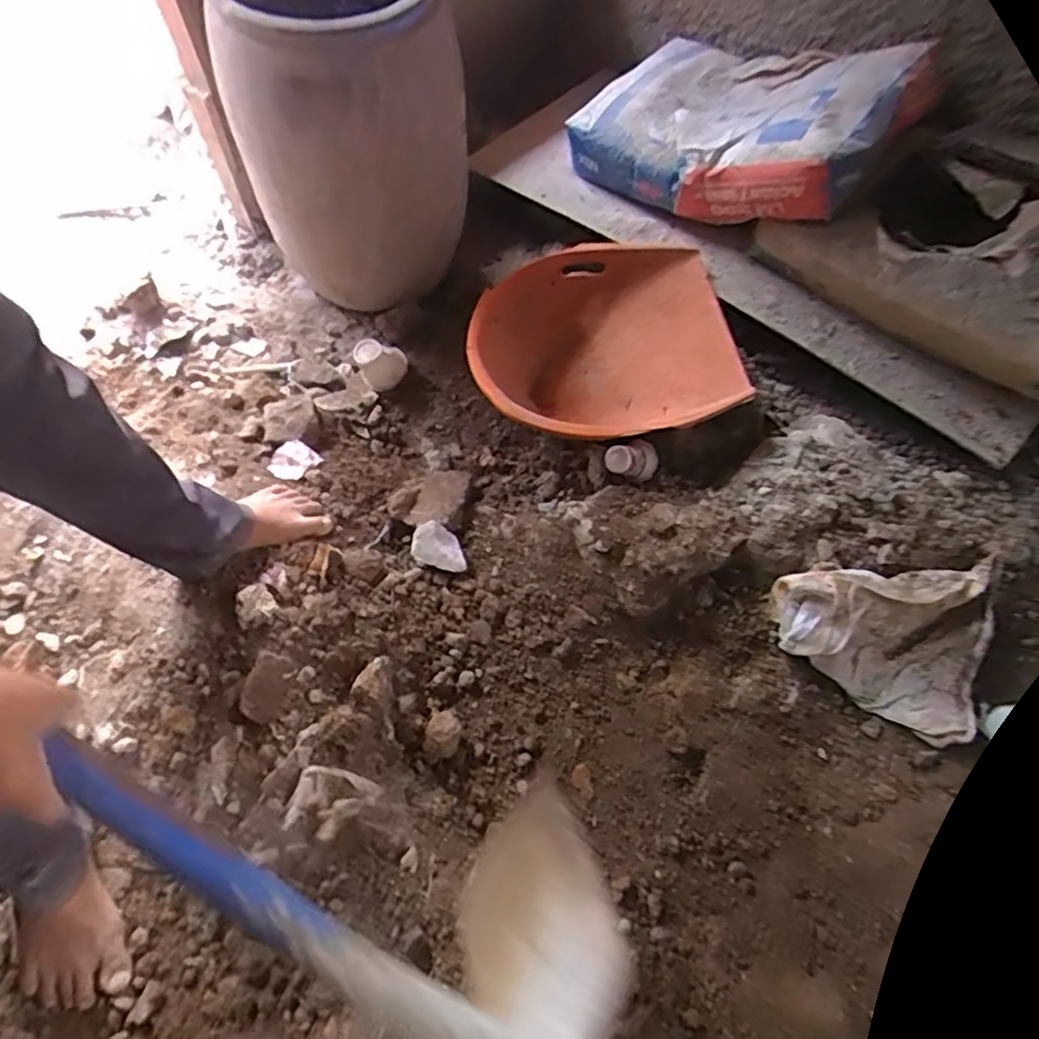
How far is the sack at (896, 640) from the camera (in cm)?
85.4
